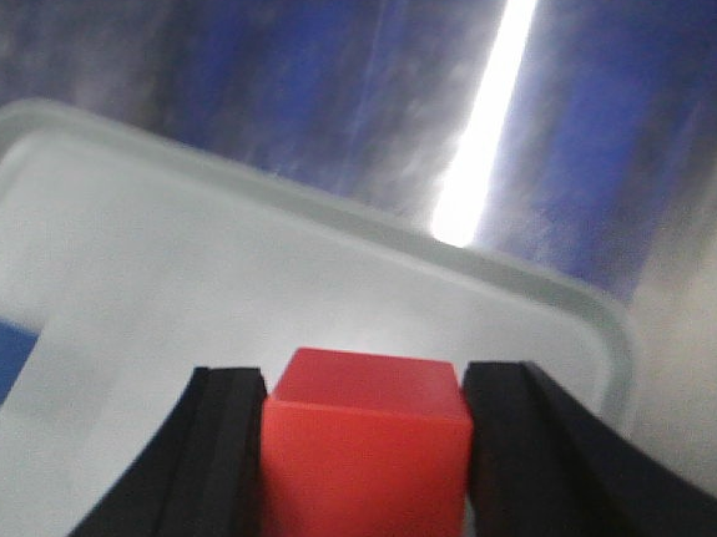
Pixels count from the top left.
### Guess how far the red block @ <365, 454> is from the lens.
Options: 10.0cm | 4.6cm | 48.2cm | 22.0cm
10.0cm

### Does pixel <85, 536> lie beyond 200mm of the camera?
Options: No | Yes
No

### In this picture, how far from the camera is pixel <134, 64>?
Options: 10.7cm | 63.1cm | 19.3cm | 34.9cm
34.9cm

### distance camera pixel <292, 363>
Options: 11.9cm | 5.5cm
11.9cm

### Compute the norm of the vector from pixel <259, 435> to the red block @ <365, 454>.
1.7cm

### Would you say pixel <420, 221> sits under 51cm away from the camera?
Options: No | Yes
Yes

